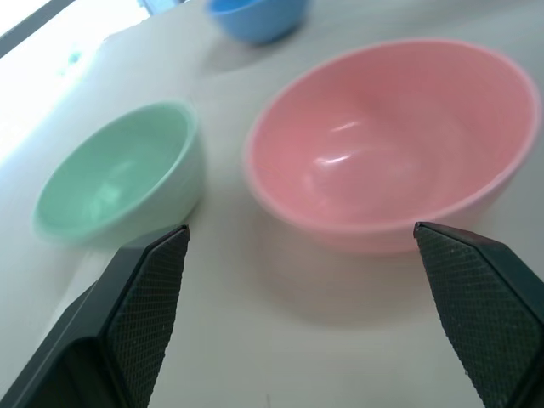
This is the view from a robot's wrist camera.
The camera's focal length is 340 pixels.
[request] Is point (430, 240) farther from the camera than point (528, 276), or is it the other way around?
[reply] Point (430, 240).
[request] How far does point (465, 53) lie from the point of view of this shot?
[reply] 17.3 cm.
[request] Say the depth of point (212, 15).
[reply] 38.8 cm.
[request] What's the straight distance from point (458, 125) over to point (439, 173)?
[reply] 3.3 cm.
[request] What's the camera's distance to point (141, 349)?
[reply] 6.7 cm.
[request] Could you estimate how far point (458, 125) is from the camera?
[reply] 19.6 cm.
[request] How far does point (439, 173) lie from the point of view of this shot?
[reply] 19.1 cm.
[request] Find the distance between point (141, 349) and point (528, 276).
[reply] 7.8 cm.
